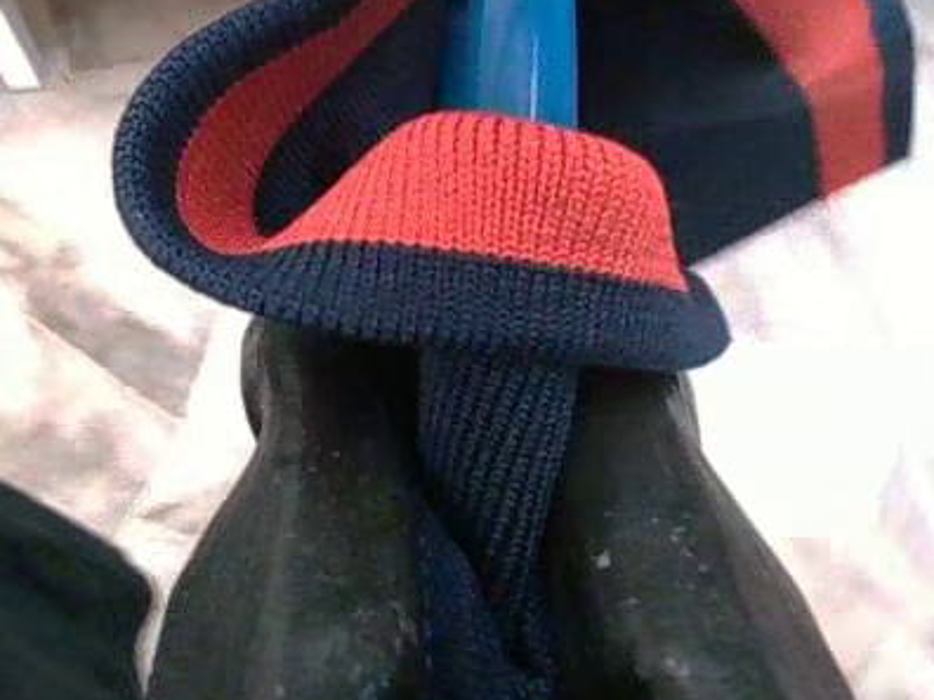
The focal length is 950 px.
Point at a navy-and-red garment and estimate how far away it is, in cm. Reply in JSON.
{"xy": [296, 175], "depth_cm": 8.9}
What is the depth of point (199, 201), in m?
0.076
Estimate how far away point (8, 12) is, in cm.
97.1
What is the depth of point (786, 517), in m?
0.780
